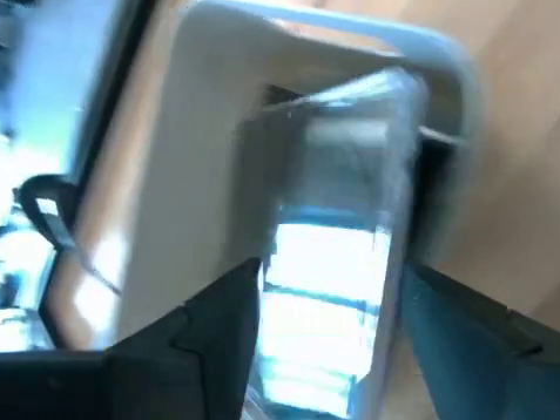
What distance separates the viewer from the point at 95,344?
393mm

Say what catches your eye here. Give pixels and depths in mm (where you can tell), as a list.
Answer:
- case [329, 269]
- tub [160, 175]: 203 mm

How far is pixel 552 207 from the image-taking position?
0.504 feet

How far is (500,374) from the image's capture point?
2.39 inches

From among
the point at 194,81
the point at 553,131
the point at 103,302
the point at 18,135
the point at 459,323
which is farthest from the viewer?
the point at 18,135

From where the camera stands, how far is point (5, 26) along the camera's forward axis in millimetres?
2479

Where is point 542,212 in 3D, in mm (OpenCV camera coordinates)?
(113, 1, 156)

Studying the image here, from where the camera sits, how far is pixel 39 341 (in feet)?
1.443

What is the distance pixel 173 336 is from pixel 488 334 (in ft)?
0.176

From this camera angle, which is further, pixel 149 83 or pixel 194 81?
pixel 149 83

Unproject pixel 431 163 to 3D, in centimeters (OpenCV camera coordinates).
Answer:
(7.5, -2.3, 18.3)

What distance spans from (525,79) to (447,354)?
0.454 ft

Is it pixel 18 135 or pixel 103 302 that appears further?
pixel 18 135

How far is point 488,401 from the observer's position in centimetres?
6.4

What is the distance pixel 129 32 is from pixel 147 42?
1.4 cm

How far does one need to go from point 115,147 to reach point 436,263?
294 mm

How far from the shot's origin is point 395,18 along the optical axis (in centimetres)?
19.2

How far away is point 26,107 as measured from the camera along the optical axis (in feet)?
7.991
